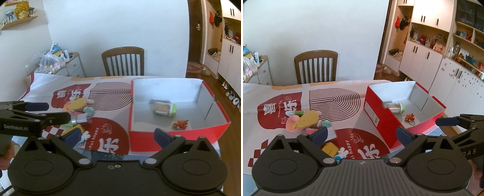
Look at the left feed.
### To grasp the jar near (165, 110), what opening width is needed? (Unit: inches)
Best guess: 1.7 inches.

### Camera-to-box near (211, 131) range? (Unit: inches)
The depth is 7.7 inches.

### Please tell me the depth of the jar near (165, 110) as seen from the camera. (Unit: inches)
13.6 inches.

